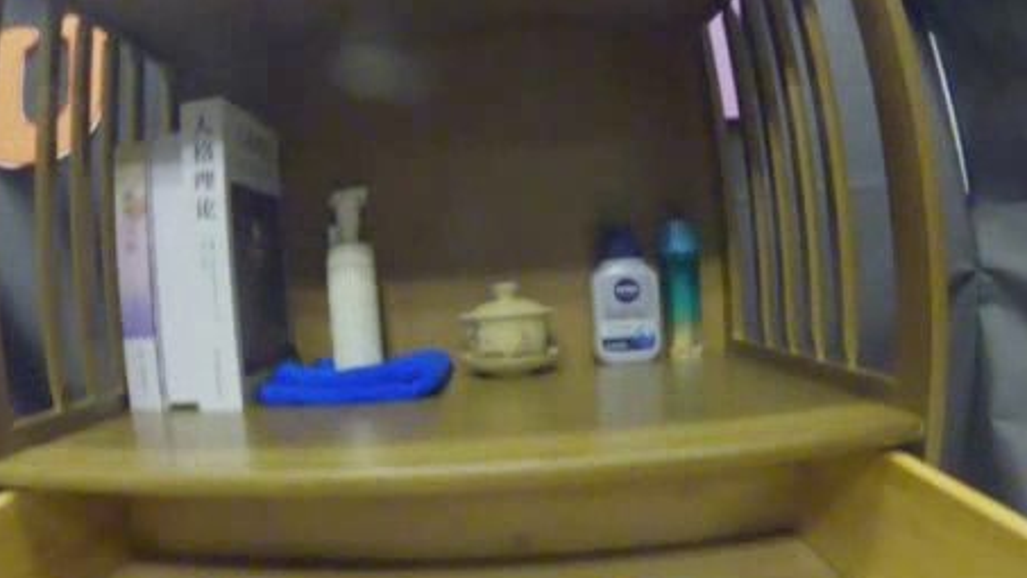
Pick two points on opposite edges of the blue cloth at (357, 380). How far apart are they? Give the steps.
True span ≈ 15.6 cm
Edge pixels: (254, 391), (452, 371)
Span in pixels = √((452 - 254)² + (391 - 371)²) = 199 px
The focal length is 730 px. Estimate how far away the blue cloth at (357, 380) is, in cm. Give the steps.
Depth = focal length · true span / span in pixels = 730 · 15.6 / 199 = 57.2 cm
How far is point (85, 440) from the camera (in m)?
0.45
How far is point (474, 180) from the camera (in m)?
0.66
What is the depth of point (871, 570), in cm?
32.1
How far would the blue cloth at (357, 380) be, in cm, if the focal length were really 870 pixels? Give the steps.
Depth = focal length · true span / span in pixels = 870 · 15.6 / 199 = 68.2 cm
